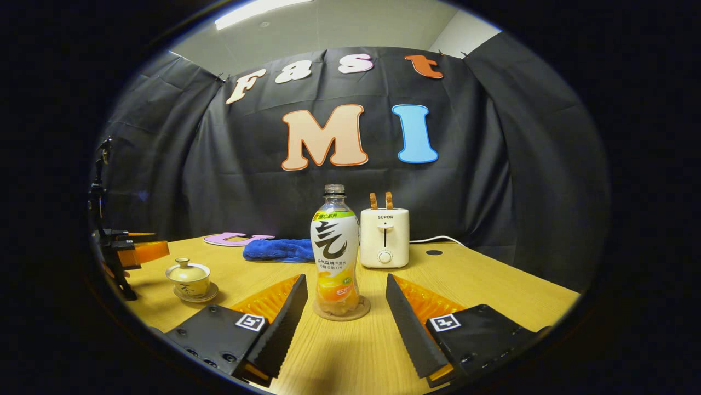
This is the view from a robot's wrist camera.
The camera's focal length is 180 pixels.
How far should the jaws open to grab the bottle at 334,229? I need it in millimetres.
56 millimeters.
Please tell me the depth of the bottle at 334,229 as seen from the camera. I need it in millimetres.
200 millimeters.
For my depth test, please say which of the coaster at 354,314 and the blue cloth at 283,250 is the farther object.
The blue cloth.
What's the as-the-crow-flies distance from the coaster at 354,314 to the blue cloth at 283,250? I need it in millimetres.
323 millimeters.
